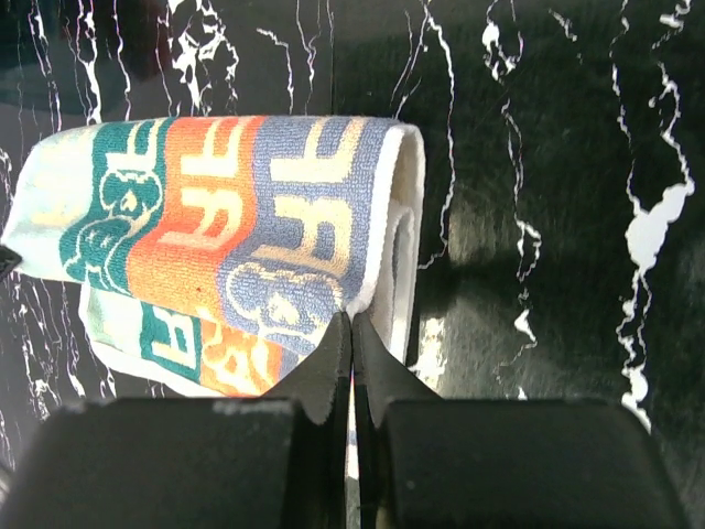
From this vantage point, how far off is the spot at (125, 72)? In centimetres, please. Roughly 26 centimetres from the viewpoint.
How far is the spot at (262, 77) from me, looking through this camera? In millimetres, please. 207 millimetres, roughly.
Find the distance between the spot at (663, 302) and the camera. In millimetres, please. The camera is 138 millimetres from the spot at (663, 302).
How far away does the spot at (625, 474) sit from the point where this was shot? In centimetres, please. It's 3 centimetres away.
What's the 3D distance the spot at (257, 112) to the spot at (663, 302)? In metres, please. Approximately 0.19 metres.
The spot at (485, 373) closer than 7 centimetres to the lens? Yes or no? No
